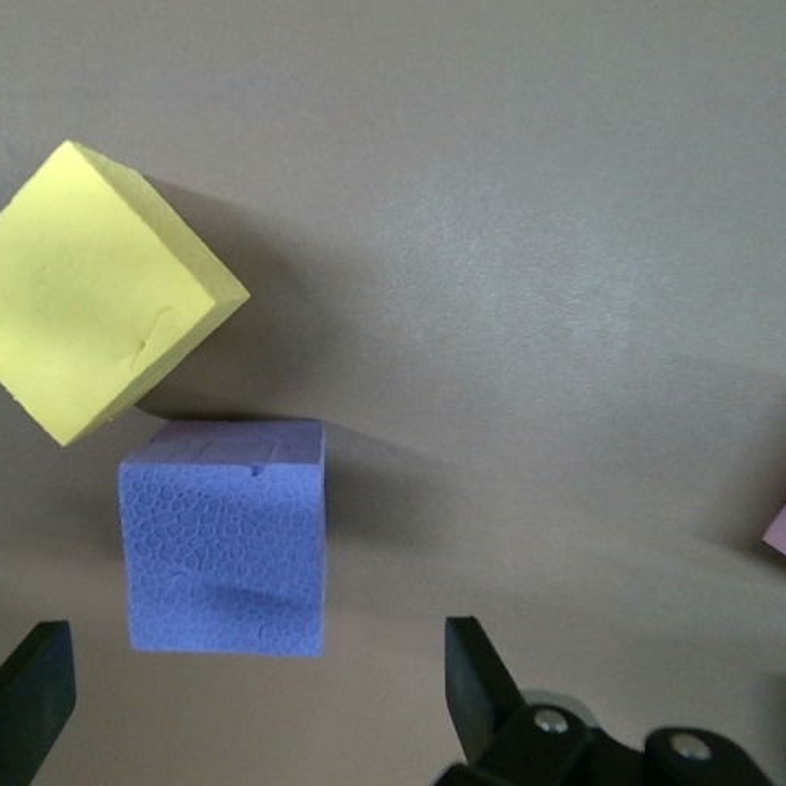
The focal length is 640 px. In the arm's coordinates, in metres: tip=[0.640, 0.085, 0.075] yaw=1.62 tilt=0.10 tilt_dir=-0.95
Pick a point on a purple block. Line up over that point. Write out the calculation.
Purple block: pixel (221, 534)
Spot straight below the gripper: (269, 590)
Gap right in the image ≈ -0.013 m
Gap up in the image ≈ 0.016 m
Image right, in the arm's axes = (cos(yaw), sin(yaw)) = (cos(1.62), sin(1.62)) = (-0.049, 0.999)
Image up, in the arm's axes = (-sin(yaw), cos(yaw)) = (-0.999, -0.049)
Move = gap right × image right + gap up × image up = -0.013 × (-0.049, 0.999) + 0.016 × (-0.999, -0.049) = (-0.015, -0.014) m
Target = tip + move = (0.640, 0.085) + (-0.015, -0.014) = (0.625, 0.071) m
Distance to move = √((-0.015)² + (-0.014)²) = 0.021 m
Lined up before moving (within 0.02 m)? 0.021 ≥ 0.02, so no
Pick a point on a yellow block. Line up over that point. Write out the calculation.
Yellow block: pixel (87, 292)
Spot straight below the gripper: (269, 590)
Gap right in the image ≈ -0.049 m
Gap up in the image ≈ 0.086 m
Image right, in the arm's axes = (cos(yaw), sin(yaw)) = (cos(1.62), sin(1.62)) = (-0.049, 0.999)
Image up, in the arm's axes = (-sin(yaw), cos(yaw)) = (-0.999, -0.049)
Move = gap right × image right + gap up × image up = -0.049 × (-0.049, 0.999) + 0.086 × (-0.999, -0.049) = (-0.084, -0.053) m
Target = tip + move = (0.640, 0.085) + (-0.084, -0.053) = (0.556, 0.032) m
Distance to move = √((-0.084)² + (-0.053)²) = 0.099 m
Lined up before moving (within 0.02 m)? 0.099 ≥ 0.02, so no
